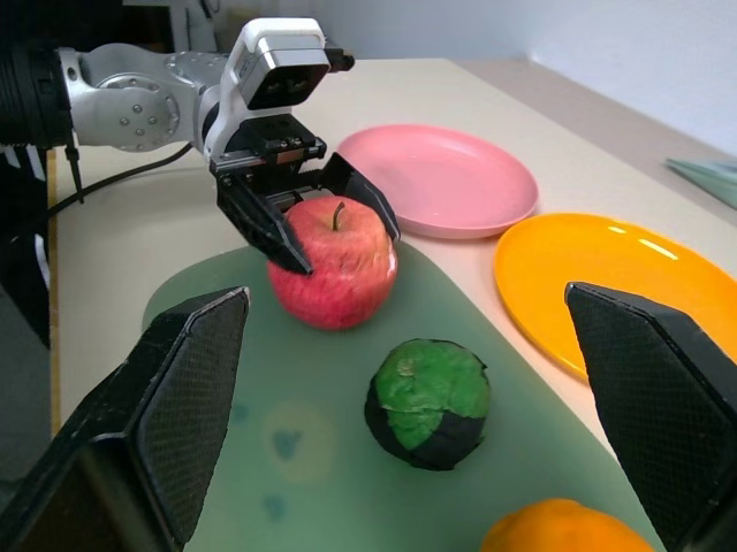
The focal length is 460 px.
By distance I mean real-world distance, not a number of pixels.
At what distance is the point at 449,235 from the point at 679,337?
0.304 metres

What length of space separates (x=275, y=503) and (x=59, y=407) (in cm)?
12.5

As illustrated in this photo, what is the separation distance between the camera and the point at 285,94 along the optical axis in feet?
0.842

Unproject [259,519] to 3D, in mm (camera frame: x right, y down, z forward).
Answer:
(-46, 110, 203)

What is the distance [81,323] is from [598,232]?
1.330 ft

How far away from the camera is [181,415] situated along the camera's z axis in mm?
67

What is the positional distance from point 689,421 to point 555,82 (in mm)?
822

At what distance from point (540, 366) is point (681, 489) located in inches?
9.20

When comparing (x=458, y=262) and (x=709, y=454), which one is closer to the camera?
(x=709, y=454)

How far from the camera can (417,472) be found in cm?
22.6

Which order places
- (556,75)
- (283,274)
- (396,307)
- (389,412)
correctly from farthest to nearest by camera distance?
(556,75) > (396,307) > (283,274) > (389,412)

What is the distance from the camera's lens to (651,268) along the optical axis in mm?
372

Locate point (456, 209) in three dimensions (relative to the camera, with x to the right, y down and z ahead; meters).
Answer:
(0.084, -0.059, 0.409)

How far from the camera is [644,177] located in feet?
1.681

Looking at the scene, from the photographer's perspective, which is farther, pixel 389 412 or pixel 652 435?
pixel 389 412

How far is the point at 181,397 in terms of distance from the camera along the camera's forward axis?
6.7 centimetres

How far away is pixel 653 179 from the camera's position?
0.512 meters

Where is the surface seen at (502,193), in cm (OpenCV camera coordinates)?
(13.4, -7.8, 43.6)

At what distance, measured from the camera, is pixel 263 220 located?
25.0 cm

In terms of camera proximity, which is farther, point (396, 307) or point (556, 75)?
point (556, 75)

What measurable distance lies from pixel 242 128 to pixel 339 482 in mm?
203

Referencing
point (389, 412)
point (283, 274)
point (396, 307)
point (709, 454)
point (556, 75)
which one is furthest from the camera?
point (556, 75)

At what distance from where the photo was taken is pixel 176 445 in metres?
0.065
